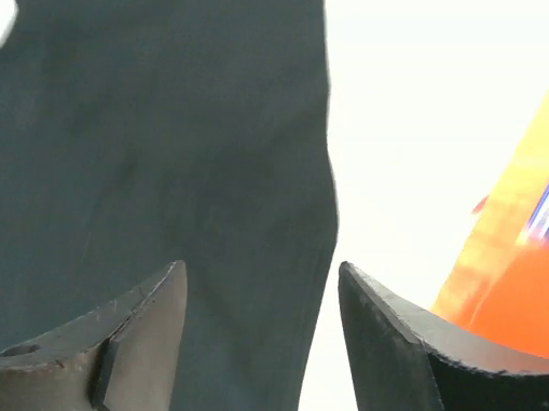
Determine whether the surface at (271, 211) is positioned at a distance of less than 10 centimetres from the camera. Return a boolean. false
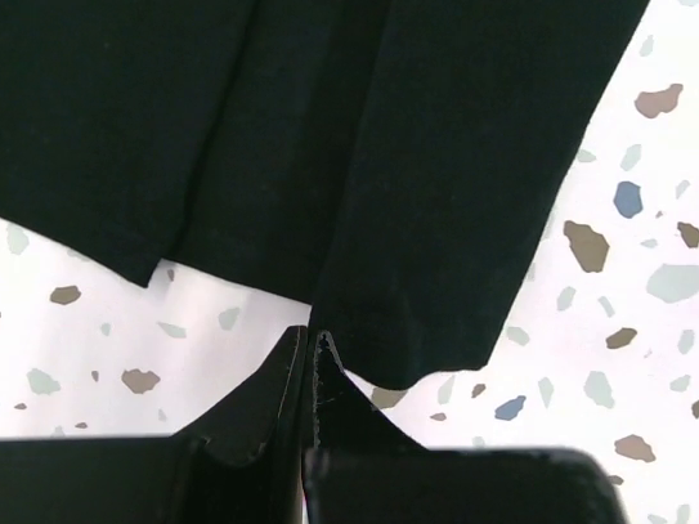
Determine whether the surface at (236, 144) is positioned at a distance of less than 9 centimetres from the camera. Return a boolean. false
